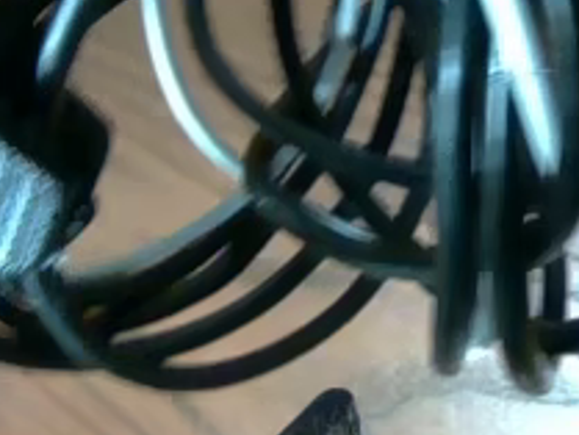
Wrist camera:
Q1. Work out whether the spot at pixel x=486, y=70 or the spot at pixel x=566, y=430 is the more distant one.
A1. The spot at pixel x=566, y=430.

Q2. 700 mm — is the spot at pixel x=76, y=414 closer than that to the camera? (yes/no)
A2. Yes.

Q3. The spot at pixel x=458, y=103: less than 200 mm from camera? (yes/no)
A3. Yes.

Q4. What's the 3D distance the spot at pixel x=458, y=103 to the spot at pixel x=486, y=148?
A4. 6 mm.

